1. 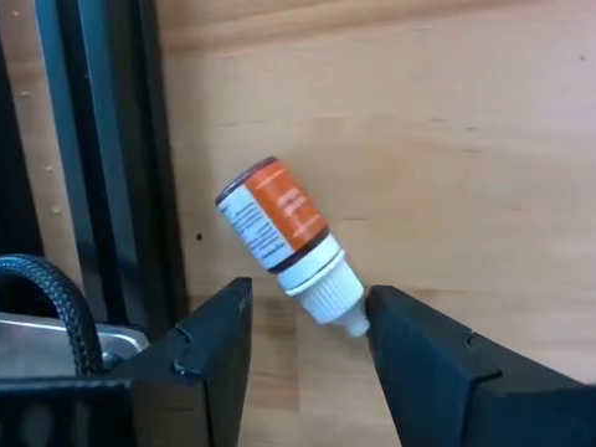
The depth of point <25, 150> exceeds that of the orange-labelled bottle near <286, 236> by 3.4 cm.
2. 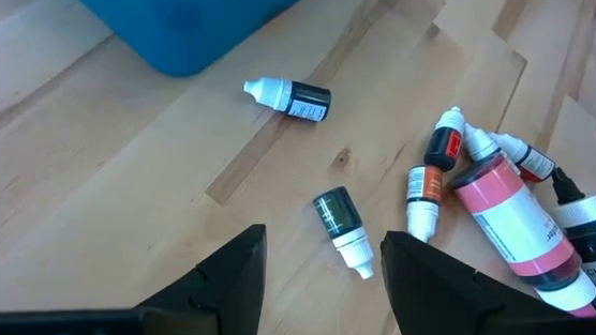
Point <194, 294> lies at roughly 6.2 cm from the camera.
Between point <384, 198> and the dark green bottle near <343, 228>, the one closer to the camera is the dark green bottle near <343, 228>.
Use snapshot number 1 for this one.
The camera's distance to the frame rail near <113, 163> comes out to 10.3 cm.
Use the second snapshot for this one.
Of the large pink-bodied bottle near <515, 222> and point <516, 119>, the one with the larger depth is point <516, 119>.
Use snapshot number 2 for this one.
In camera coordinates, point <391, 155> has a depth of 22.0 cm.
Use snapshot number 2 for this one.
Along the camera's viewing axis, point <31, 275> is 14.0 cm out.
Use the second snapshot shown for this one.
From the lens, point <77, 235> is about 15.0 cm away.
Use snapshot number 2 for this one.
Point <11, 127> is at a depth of 15.7 cm.
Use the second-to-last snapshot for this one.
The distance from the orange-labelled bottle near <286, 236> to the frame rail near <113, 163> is 5.0 cm.
